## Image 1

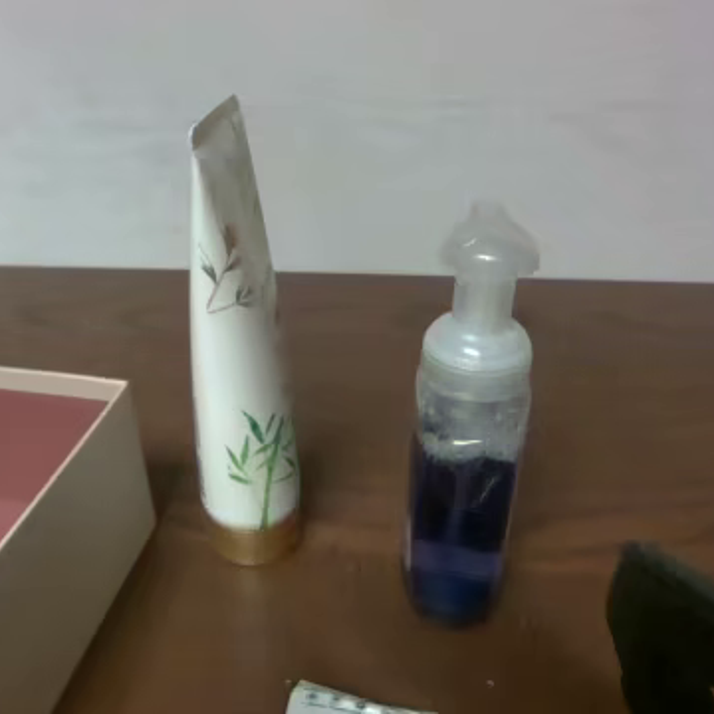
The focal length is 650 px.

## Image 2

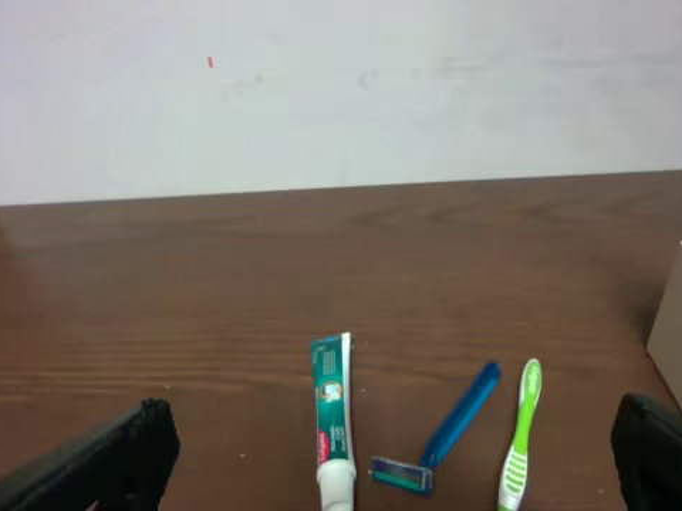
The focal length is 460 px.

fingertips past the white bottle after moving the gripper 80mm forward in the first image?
No.

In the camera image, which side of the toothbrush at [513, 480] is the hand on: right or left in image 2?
Left.

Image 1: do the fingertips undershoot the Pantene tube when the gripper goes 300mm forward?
No.

